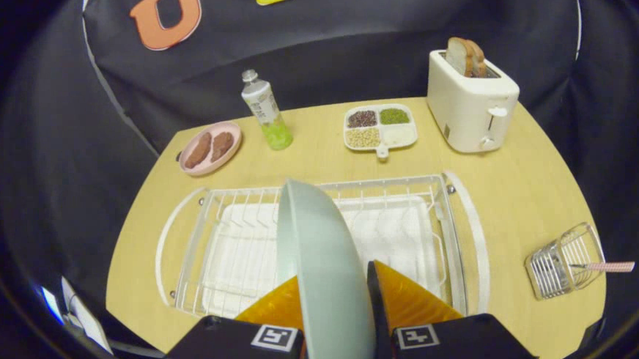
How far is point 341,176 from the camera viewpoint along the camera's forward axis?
459 mm

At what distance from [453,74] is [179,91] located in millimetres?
837

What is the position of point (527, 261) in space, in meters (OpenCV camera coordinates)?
(0.311, 0.152, 0.230)

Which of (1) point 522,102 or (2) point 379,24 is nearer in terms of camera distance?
(2) point 379,24

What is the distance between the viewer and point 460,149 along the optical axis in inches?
16.30

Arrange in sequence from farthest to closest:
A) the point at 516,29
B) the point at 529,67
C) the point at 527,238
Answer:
1. the point at 529,67
2. the point at 516,29
3. the point at 527,238

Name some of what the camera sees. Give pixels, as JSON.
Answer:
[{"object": "white dish rack", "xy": [462, 234]}, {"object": "pale green plate", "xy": [322, 269]}, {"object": "spoon", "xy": [604, 267]}, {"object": "wire basket", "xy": [560, 266]}]

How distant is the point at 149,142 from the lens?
0.856 metres

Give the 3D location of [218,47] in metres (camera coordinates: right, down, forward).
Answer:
(-0.325, -0.445, 0.555)

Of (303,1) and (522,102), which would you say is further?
(522,102)

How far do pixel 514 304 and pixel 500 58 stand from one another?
753mm

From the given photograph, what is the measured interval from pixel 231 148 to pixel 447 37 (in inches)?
26.95

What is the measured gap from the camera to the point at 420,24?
0.451 meters

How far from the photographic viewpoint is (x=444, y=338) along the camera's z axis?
0.170ft

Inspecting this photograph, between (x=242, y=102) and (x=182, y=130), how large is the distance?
0.304 metres

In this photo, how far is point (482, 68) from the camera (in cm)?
31.2

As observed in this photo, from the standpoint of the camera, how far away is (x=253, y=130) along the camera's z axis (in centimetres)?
65.4

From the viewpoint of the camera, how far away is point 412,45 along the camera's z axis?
514 millimetres
